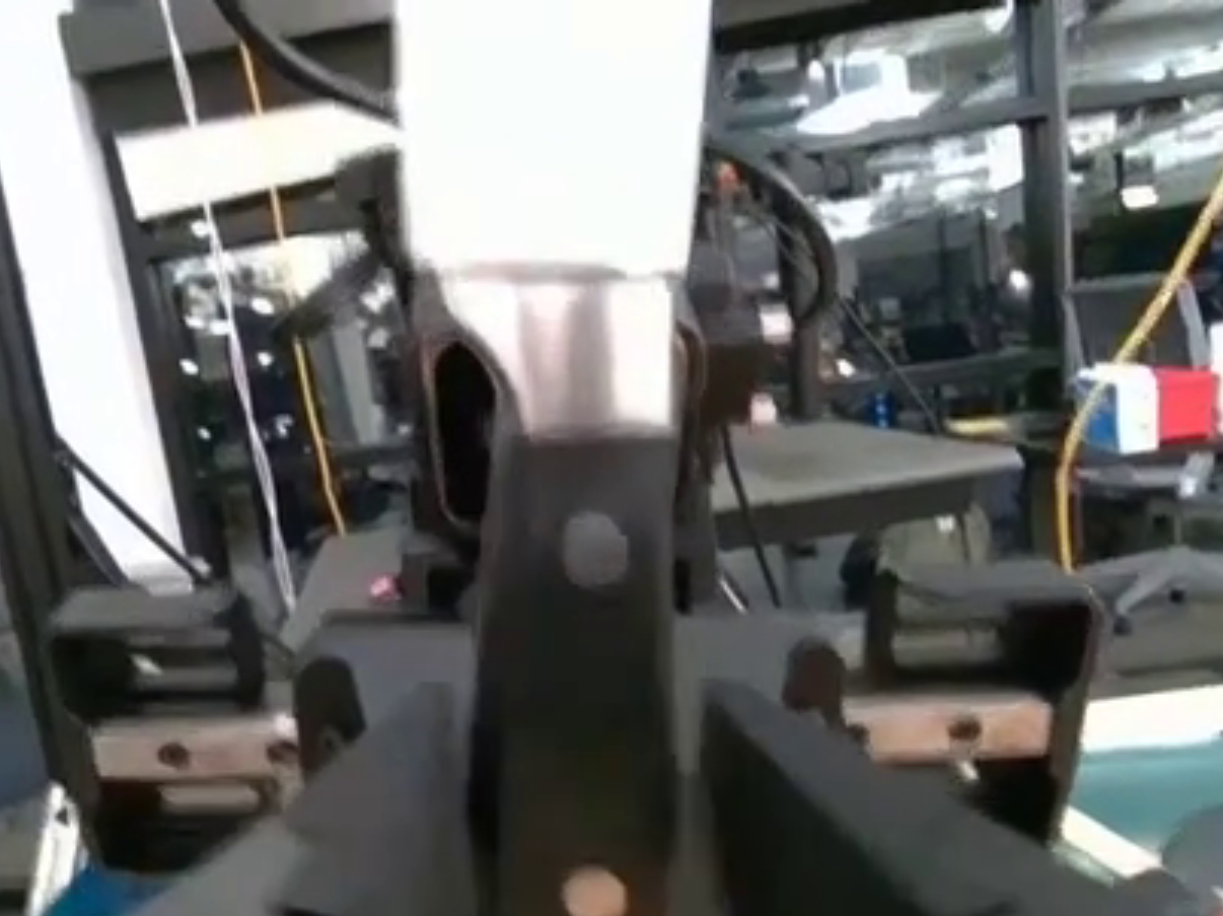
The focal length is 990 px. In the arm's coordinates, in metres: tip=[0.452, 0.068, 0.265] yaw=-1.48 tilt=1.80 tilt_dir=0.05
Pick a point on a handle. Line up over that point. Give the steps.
Handle: pixel (579, 731)
Going straight down, the gripper lands at: (598, 711)
Offset right in the image: about -0.002 m
Offset up in the image: about -0.013 m
Image right, in the arm's axes = (cos(yaw), sin(yaw)) = (cos(-1.48), sin(-1.48)) = (0.091, -0.996)
Image up, in the arm's axes = (-sin(yaw), cos(yaw)) = (0.996, 0.091)
Move = offset right * image right + offset up * image up = -0.002 * (0.091, -0.996) + (-0.013) * (0.996, 0.091) = (-0.013, 0.001) m
New position = tip + move = (0.452, 0.068) + (-0.013, 0.001) = (0.439, 0.069) m
Distance to move = sqrt((-0.013)^2 + 0.001^2) = 0.013 m
Lined up already (within 0.02 m)? 0.013 < 0.02, so yes
